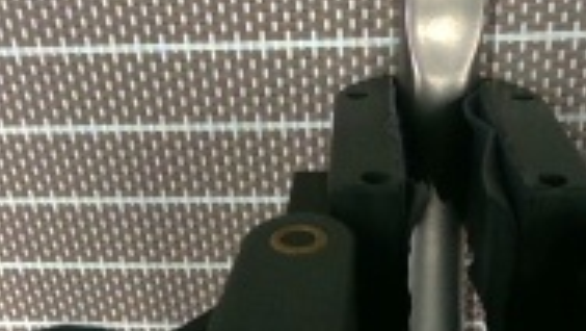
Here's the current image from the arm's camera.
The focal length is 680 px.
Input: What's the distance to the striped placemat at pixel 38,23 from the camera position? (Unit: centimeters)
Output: 11.0 centimetres
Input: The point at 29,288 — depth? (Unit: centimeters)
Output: 13.1 centimetres
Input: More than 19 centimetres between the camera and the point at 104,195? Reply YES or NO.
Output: NO
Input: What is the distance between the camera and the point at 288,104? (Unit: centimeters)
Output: 11.0 centimetres
